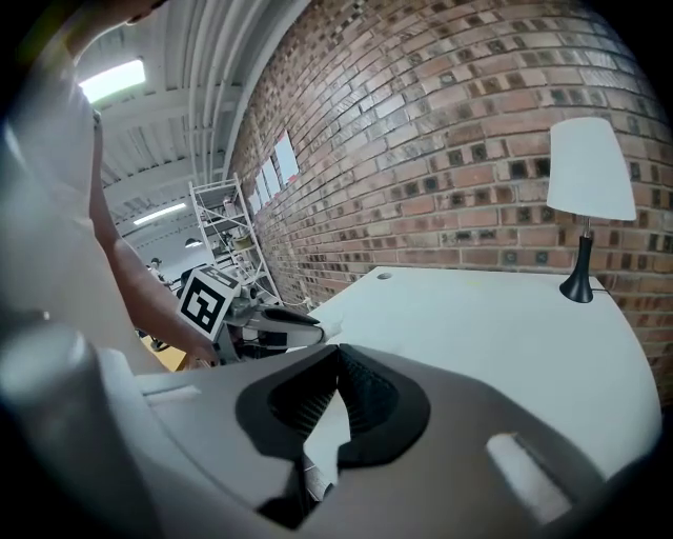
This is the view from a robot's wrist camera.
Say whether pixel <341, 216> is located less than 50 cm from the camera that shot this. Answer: No
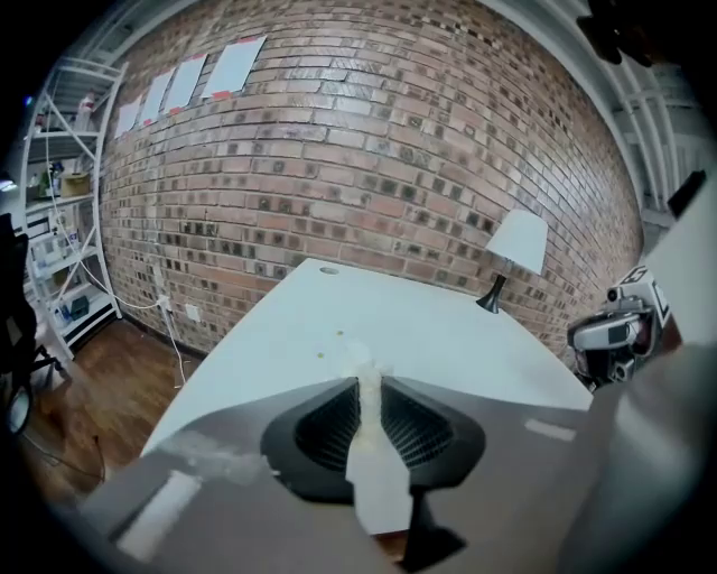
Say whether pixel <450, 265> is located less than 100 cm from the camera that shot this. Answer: Yes
